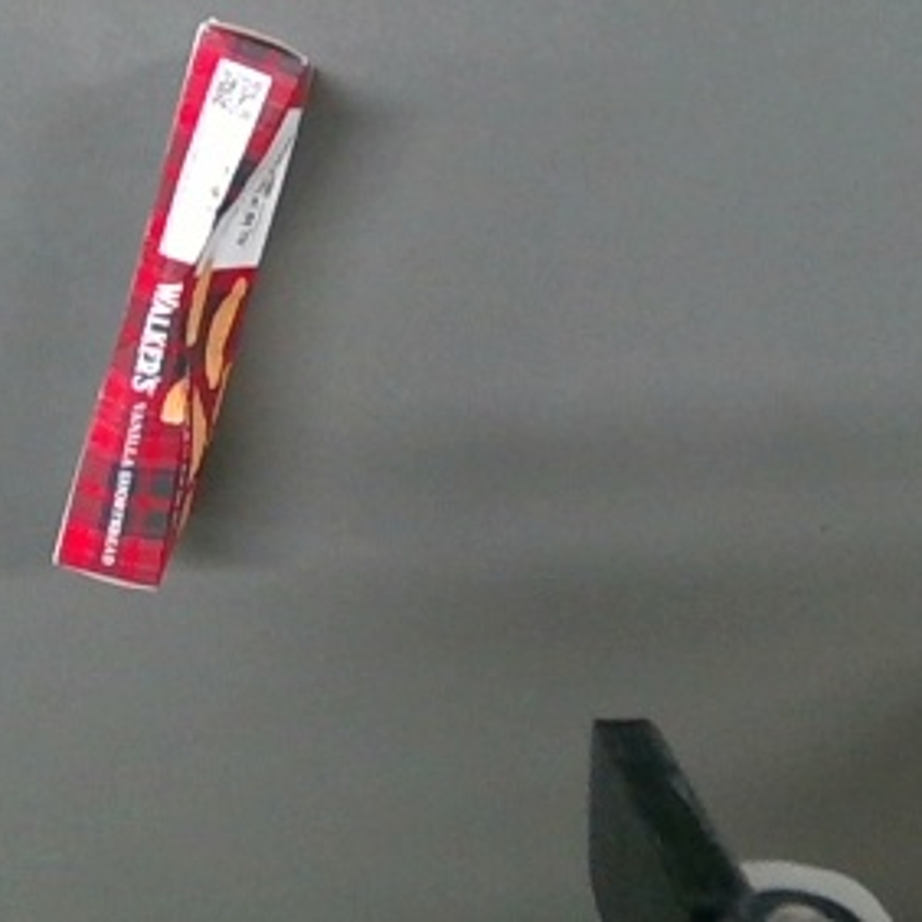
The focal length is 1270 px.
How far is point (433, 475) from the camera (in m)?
0.575
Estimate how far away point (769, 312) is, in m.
0.559
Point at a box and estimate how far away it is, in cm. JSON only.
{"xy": [243, 89], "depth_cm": 44.7}
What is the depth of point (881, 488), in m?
0.569
